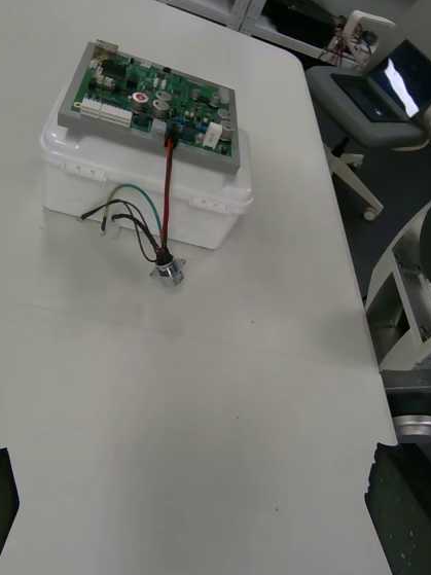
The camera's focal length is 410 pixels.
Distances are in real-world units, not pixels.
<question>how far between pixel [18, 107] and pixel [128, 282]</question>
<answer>Approx. 34.0 cm.</answer>
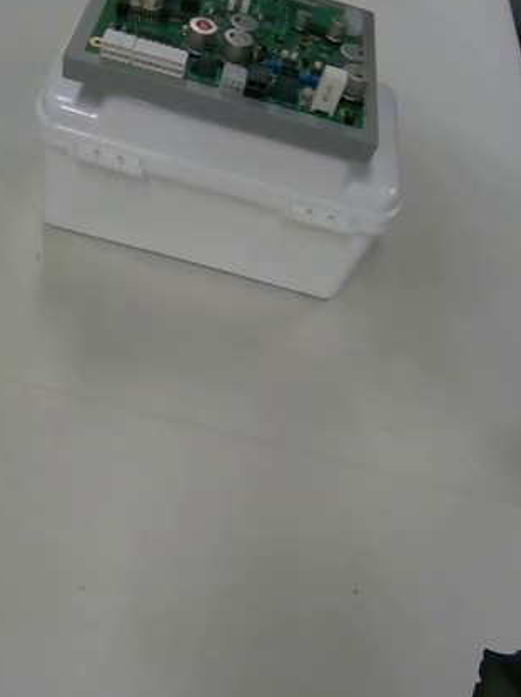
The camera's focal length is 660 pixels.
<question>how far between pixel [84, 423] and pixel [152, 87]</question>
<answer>Approx. 20.8 cm.</answer>
